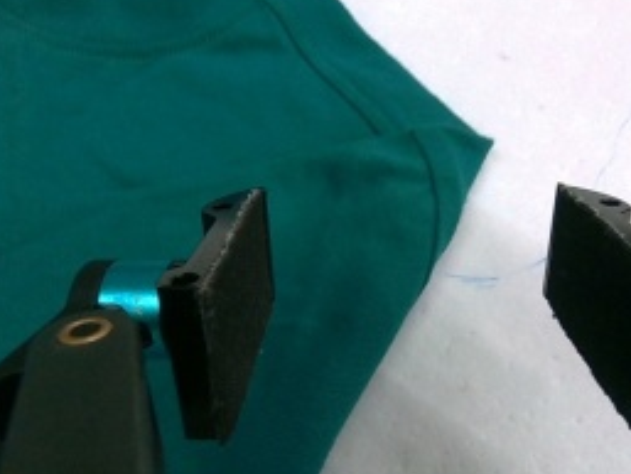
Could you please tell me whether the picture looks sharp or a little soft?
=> A little soft and grainy.
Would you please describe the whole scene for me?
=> A teal-green garment, which looks like a shirt, lies on a white surface that has a few faint blue marks. Black gripper fingers reach in from the left and right edges of the view.
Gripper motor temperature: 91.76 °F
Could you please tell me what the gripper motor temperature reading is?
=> The gripper motor temperature is 91.76 °F.
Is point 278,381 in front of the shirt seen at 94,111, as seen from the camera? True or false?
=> True.
